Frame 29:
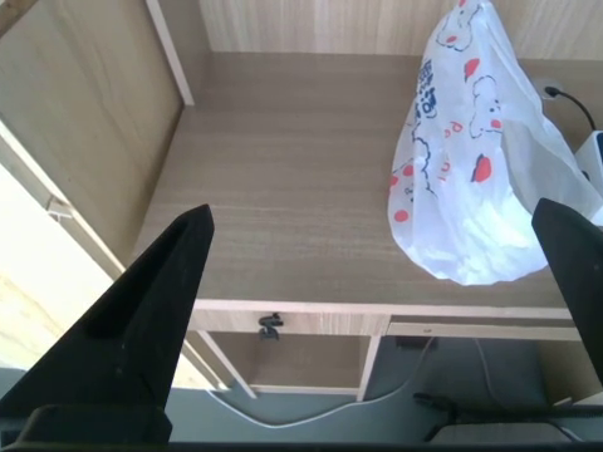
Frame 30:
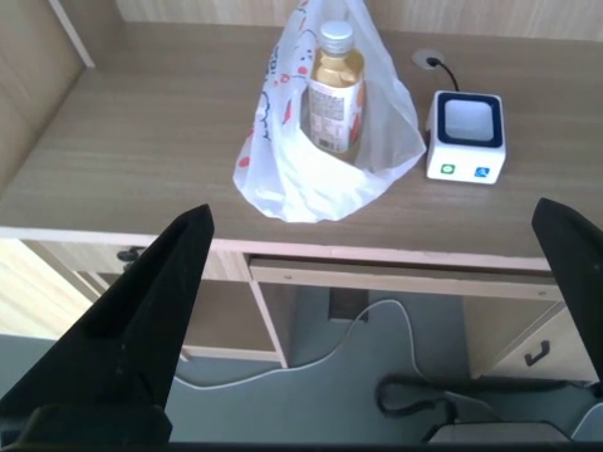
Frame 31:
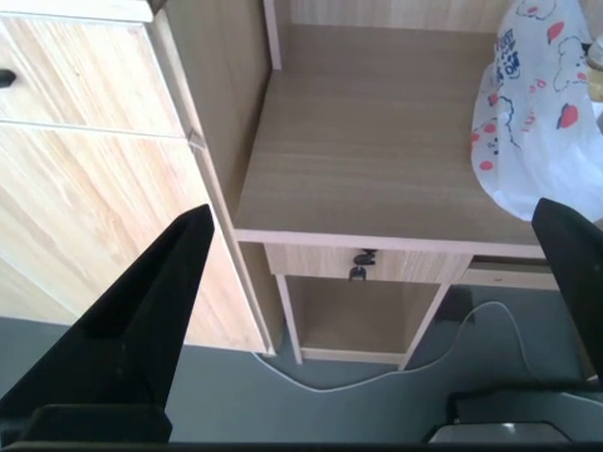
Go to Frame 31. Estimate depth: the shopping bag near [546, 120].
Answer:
18.7 inches
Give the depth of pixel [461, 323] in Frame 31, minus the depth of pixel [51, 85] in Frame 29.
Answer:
30.1 inches
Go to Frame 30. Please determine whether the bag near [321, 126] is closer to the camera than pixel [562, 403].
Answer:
yes
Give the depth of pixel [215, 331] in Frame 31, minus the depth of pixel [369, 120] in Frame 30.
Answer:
15.3 inches
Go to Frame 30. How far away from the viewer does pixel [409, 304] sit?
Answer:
47.7 inches
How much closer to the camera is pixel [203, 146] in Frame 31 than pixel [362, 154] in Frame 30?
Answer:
3.4 inches
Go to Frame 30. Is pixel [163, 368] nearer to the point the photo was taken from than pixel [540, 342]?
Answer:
yes
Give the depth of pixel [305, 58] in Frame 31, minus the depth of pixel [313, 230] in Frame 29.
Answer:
8.3 inches
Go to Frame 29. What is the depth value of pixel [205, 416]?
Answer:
42.2 inches
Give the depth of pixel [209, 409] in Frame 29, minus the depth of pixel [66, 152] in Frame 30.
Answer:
17.9 inches
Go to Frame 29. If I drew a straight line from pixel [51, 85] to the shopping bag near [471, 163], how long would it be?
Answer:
16.2 inches
